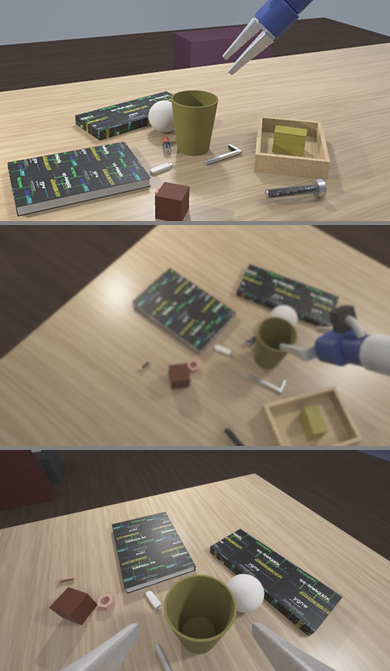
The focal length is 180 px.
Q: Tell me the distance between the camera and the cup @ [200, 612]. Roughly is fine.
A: around 31 centimeters
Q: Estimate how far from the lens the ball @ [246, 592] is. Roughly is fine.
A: around 28 centimeters
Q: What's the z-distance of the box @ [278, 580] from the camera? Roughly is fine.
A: around 35 centimeters
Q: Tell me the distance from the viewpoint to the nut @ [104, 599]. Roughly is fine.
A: around 34 centimeters
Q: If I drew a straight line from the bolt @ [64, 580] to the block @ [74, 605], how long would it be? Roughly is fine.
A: around 11 centimeters
